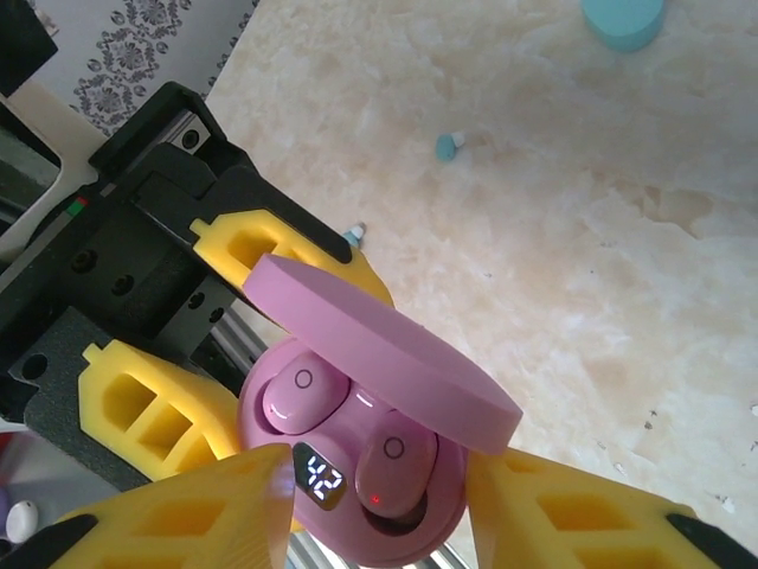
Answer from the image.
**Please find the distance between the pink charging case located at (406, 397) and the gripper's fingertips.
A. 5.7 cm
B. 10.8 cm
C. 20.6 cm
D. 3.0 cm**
D. 3.0 cm

